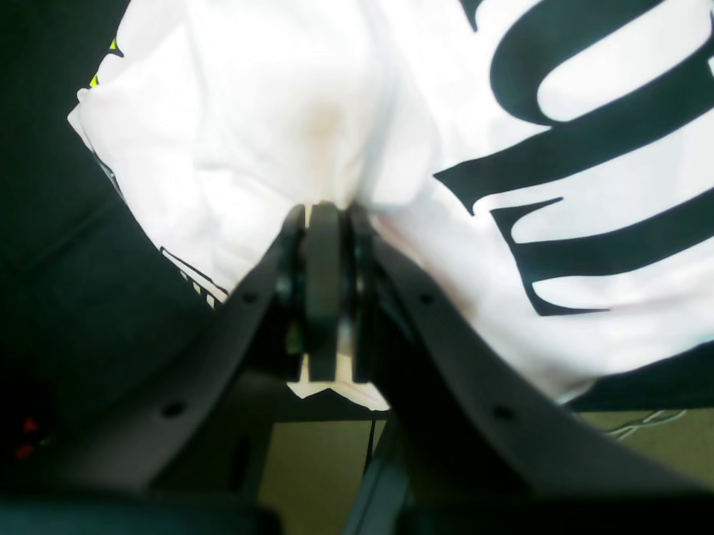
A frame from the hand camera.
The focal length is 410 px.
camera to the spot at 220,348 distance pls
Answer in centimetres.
about 7.1 cm
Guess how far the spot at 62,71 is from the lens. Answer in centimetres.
about 21.5 cm
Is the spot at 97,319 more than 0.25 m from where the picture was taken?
yes
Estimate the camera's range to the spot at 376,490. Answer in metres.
about 0.307 m
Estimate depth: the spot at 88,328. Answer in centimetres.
about 33.2 cm
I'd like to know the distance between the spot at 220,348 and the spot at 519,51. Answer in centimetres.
about 12.2 cm
